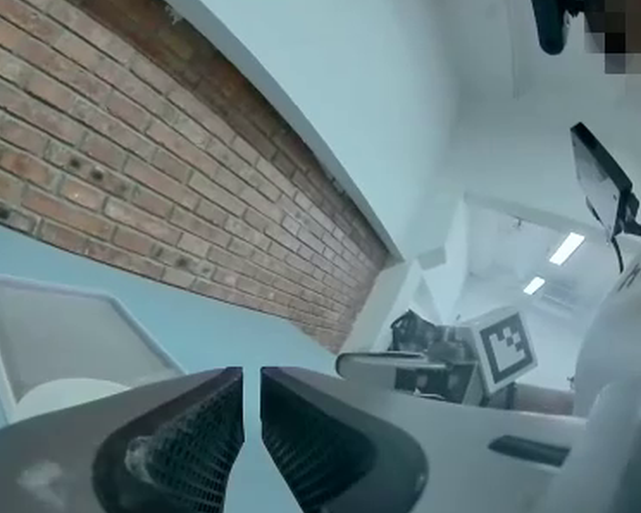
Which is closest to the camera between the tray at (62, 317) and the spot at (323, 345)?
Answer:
The tray at (62, 317).
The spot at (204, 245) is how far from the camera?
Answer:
About 77.8 cm.
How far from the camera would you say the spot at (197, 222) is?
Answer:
About 73.0 cm.
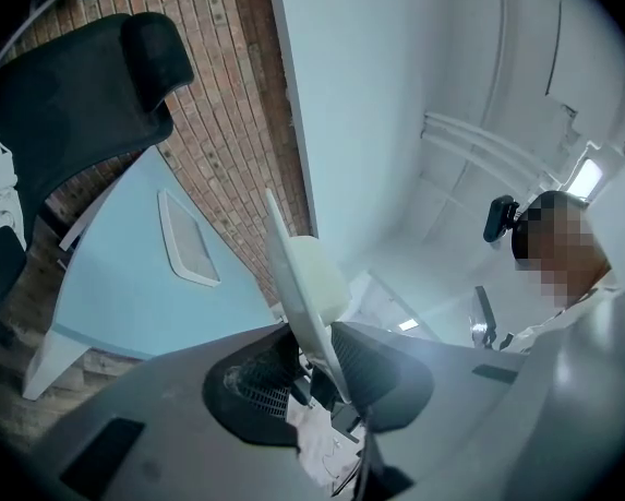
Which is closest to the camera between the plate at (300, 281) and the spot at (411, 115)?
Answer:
The plate at (300, 281).
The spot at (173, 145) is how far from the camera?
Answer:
About 53.2 cm.
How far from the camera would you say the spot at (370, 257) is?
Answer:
About 261.9 cm.
